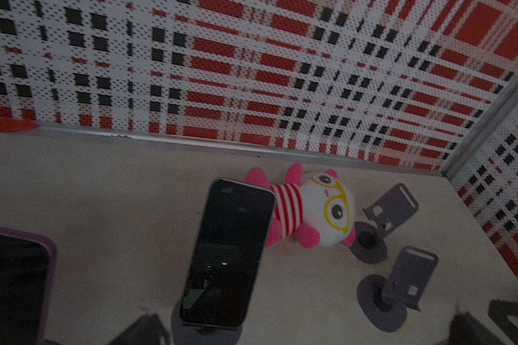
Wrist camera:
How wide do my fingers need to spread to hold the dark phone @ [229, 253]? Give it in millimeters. 69
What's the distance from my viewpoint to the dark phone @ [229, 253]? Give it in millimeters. 319
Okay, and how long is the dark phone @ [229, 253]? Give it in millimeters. 155
